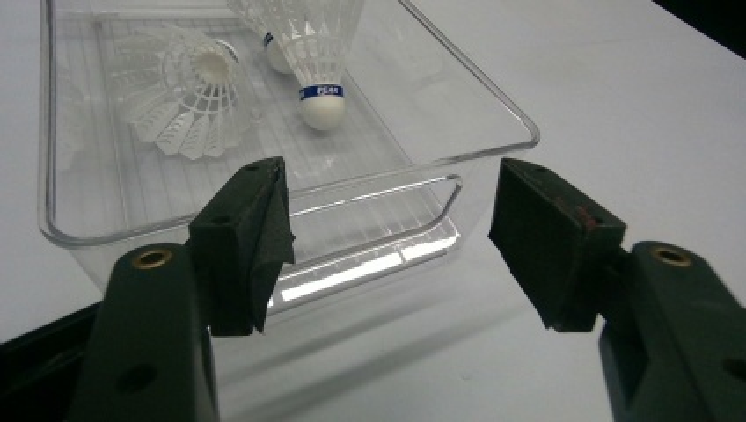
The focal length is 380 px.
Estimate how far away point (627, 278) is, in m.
0.075
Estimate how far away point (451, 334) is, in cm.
17.1
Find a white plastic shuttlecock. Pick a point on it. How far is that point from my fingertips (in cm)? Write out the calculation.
Where the fingertips would meet: pixel (390, 194), depth ≈ 10.8 cm
White plastic shuttlecock: pixel (180, 90), depth ≈ 21.3 cm
Ahead = object depth - fingertip depth = 21.3 - 10.8 = 10.5 cm
Right of the fingertips ≈ -11.3 cm
Down from the fingertips ≈ -6.3 cm
Total distance = sqrt(ahead^2 + right^2 + down^2) = sqrt(10.5^2 + (-11.3)^2 + (-6.3)^2) = 16.7 cm
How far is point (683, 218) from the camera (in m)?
0.257
